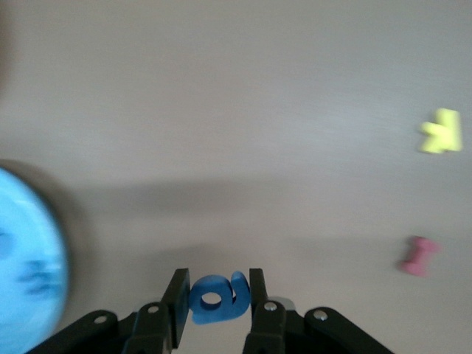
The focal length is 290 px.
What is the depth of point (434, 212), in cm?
23.8
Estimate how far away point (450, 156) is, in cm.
23.4
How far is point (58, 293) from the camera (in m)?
0.257
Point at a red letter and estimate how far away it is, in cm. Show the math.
Pixel: (417, 257)
Opposite edges: (411, 274), (429, 239)
Apparent size = sqrt((429 - 411)^2 + (274 - 239)^2) = 39 px
Actual size: about 3.3 cm
Distance = focal length * actual size / apparent size = 290 * 3.3 / 39 = 24.5 cm
